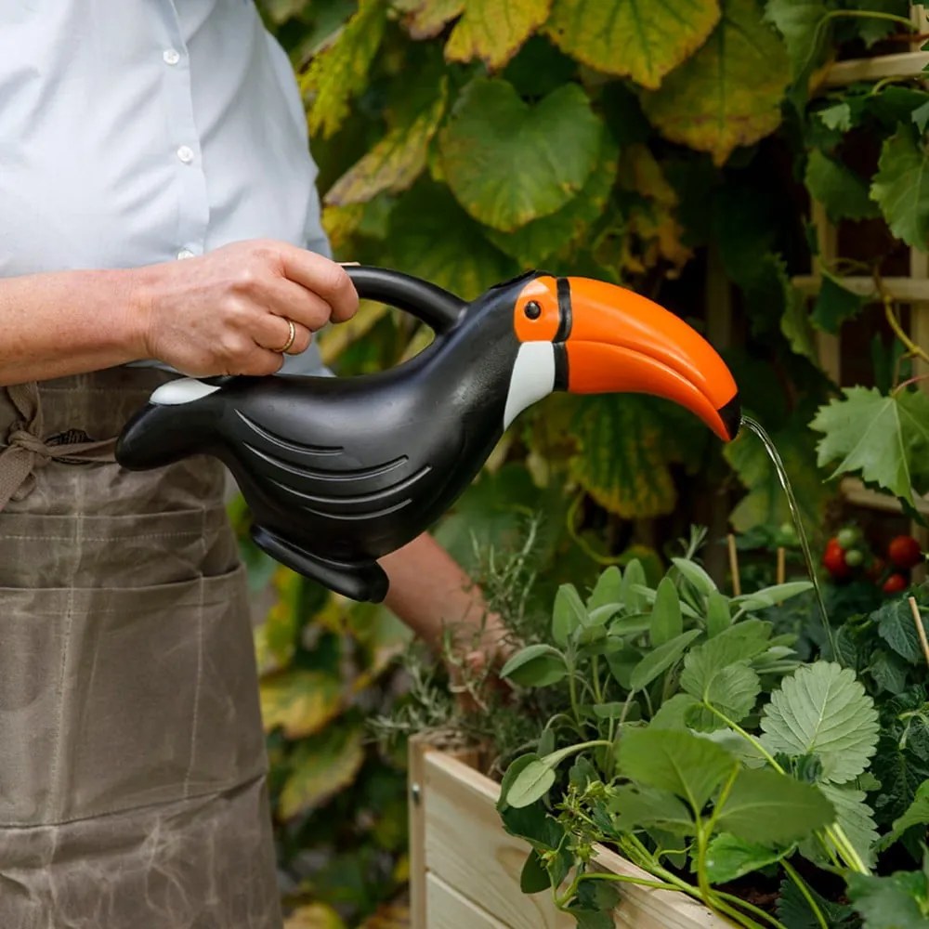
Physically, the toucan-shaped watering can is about 0.34 meters in length.
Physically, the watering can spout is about 0.14 meters in length.
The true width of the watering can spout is 0.05 meters.
